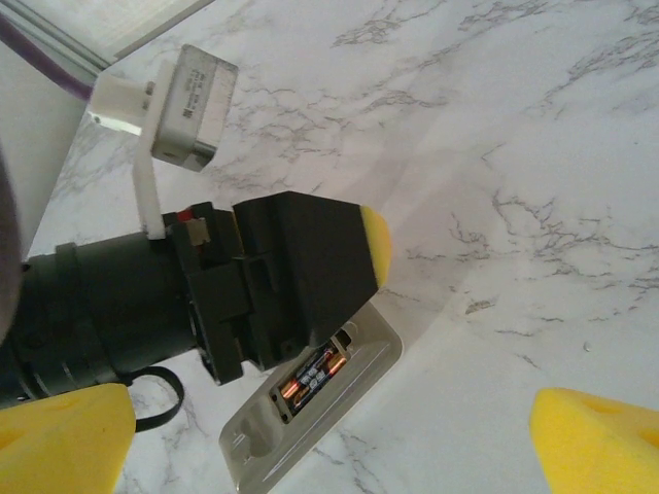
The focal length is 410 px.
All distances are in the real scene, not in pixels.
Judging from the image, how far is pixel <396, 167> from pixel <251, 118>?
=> 0.182 metres
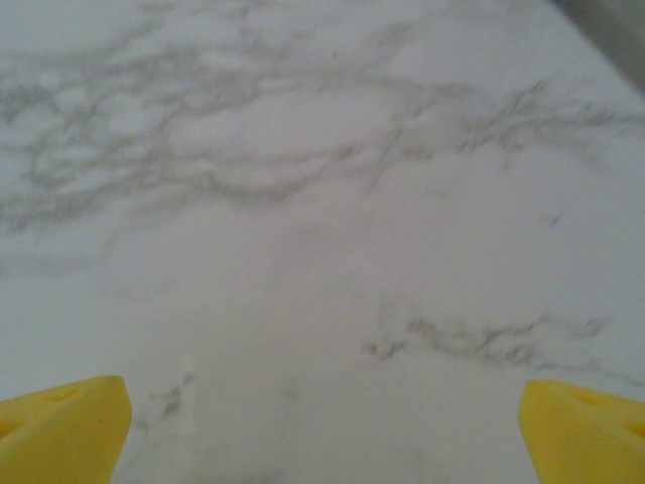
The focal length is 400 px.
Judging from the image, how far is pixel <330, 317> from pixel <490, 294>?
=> 0.067 metres
